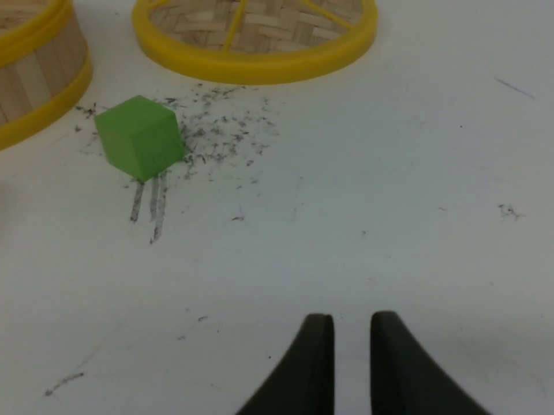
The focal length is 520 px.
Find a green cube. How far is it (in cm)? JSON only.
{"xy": [138, 137], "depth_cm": 27.3}
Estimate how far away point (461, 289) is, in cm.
24.1
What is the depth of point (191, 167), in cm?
29.6
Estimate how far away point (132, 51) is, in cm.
38.4
